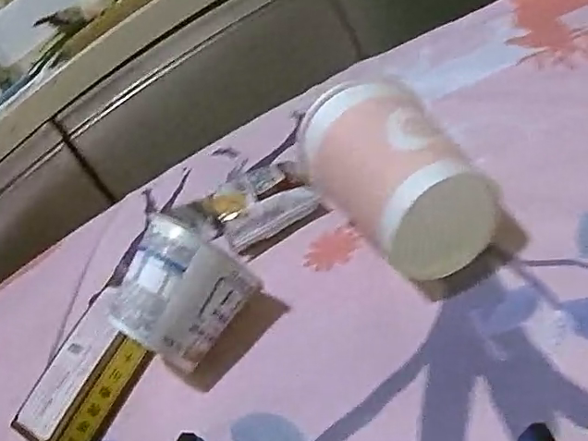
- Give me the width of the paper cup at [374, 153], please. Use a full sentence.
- The paper cup at [374, 153] has a width of 5.3 cm.
